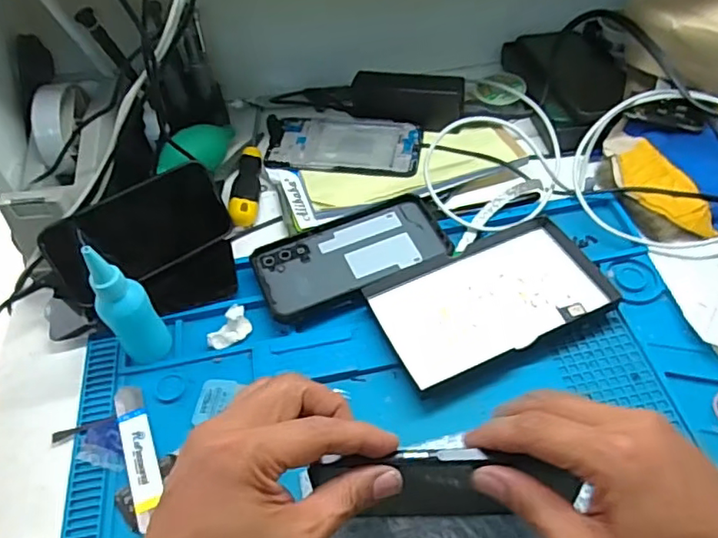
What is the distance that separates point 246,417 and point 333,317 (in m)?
0.192

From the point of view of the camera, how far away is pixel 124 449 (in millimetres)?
416

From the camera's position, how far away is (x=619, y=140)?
571mm

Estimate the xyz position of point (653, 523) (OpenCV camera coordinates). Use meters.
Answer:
(0.128, 0.111, 0.252)

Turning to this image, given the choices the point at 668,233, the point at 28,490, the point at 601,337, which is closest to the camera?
the point at 28,490

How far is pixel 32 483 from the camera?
16.12 inches

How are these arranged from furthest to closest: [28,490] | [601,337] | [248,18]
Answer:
[248,18] → [601,337] → [28,490]

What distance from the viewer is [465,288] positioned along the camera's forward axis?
0.479 metres

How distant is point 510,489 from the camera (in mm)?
304

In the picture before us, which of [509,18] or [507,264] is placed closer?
[507,264]

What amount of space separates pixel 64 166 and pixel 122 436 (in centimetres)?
25.5

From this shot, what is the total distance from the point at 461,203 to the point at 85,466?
385 millimetres

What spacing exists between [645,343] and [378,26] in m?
0.464

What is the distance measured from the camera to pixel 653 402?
0.419 metres

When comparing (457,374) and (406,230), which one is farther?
(406,230)

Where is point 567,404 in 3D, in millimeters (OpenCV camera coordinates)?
(107, 70, 297)

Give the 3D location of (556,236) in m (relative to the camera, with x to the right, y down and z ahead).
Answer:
(0.171, -0.028, 0.501)

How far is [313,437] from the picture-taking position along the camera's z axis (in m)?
0.290

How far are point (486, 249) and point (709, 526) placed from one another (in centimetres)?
28.2

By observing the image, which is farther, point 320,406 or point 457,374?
point 457,374

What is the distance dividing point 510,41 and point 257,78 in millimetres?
304

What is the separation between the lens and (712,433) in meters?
0.397

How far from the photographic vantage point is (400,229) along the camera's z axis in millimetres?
520
